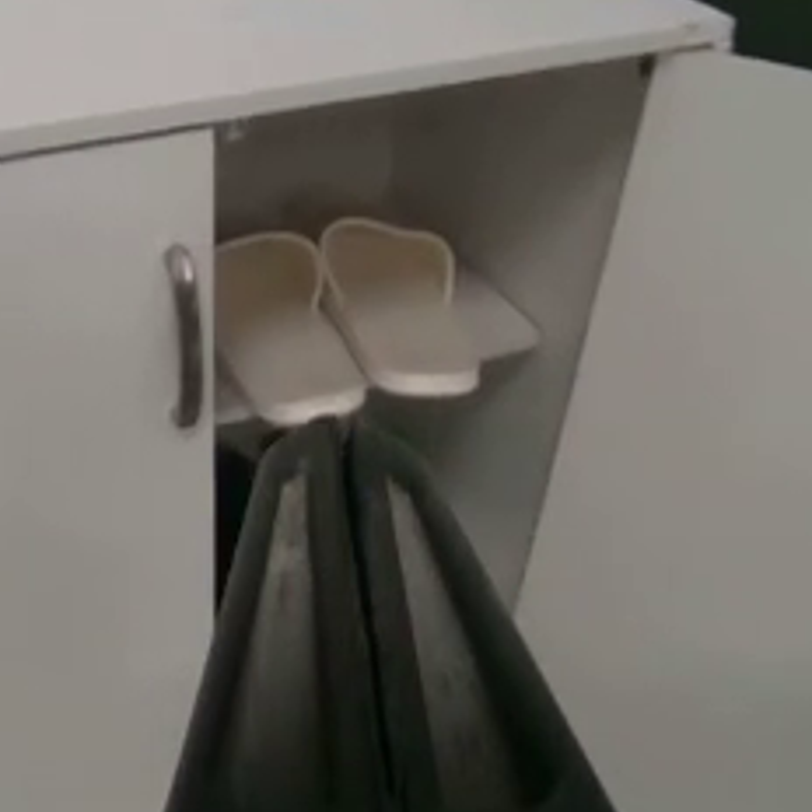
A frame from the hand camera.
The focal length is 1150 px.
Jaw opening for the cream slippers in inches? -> 2.9
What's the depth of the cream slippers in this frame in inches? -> 25.9
